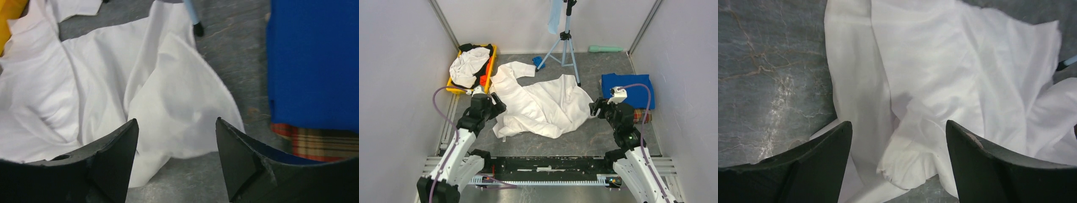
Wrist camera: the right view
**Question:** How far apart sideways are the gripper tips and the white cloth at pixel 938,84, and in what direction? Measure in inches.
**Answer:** Right by 2.7 in.

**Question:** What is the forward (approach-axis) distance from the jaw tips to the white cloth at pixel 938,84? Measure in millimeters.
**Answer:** Approximately 140 mm.

